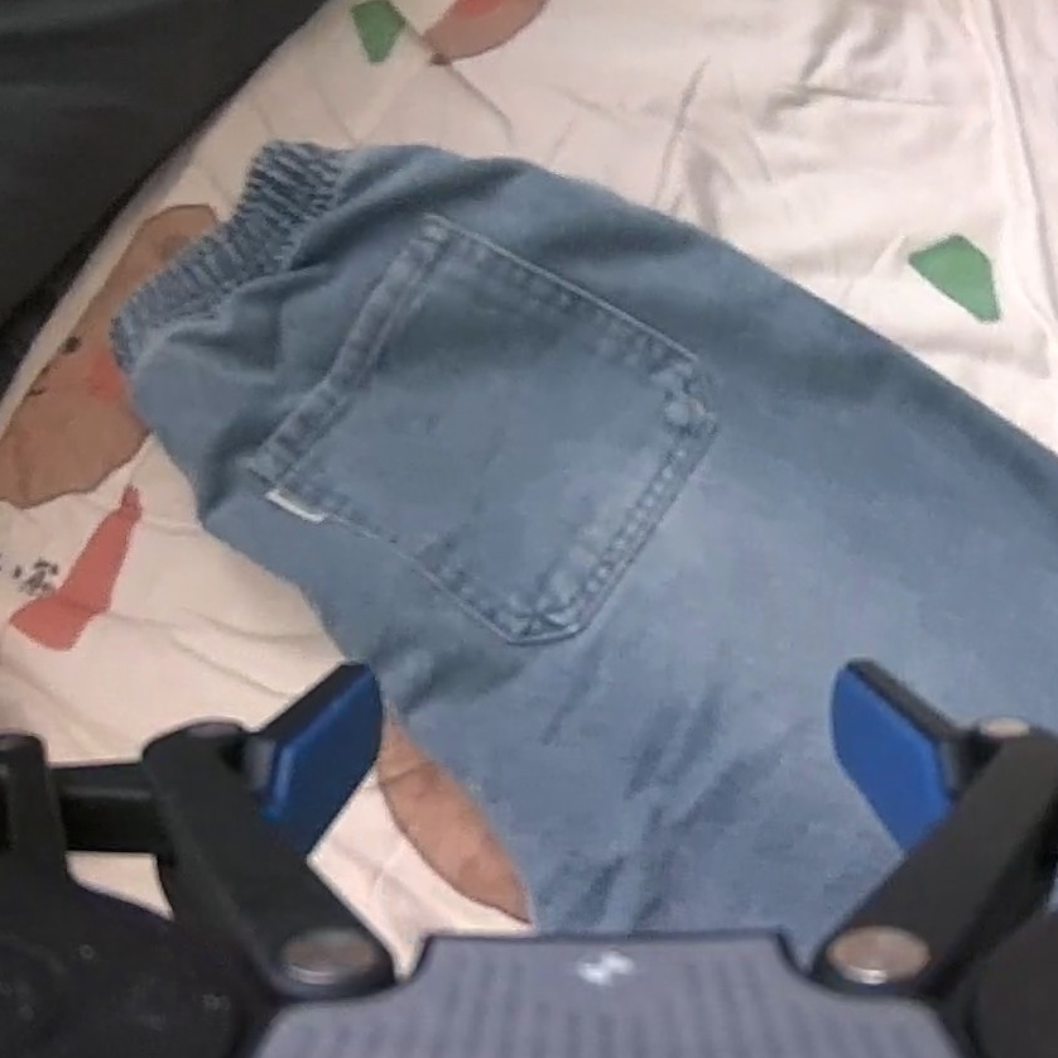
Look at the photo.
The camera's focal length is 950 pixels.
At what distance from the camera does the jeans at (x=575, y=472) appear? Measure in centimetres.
37.4 centimetres
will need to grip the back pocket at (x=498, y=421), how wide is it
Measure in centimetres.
14.6 centimetres
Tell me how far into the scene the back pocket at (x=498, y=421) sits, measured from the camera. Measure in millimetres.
376 millimetres
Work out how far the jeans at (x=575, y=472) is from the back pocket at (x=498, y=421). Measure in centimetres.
3.7 centimetres
